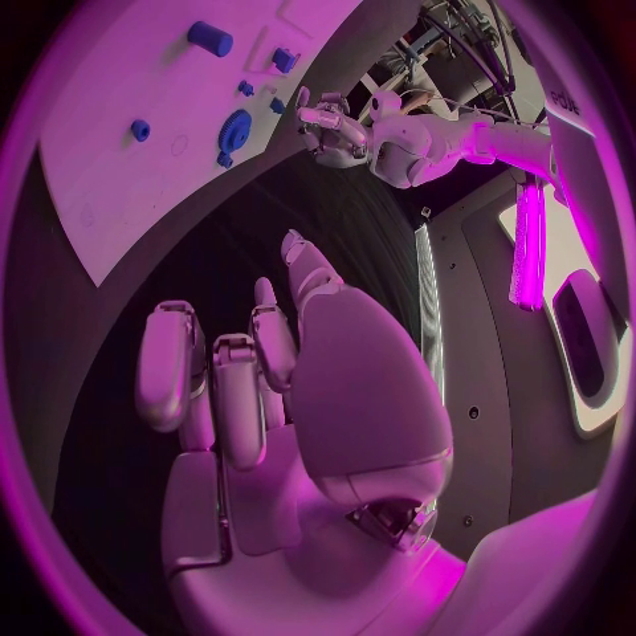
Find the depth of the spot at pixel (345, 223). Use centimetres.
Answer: 111.4 centimetres
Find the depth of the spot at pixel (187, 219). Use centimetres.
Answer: 26.0 centimetres
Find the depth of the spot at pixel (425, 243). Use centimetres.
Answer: 229.5 centimetres
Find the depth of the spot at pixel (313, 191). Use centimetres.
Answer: 99.1 centimetres
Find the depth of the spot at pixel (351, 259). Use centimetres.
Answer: 102.6 centimetres
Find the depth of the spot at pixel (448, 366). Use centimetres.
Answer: 120.1 centimetres
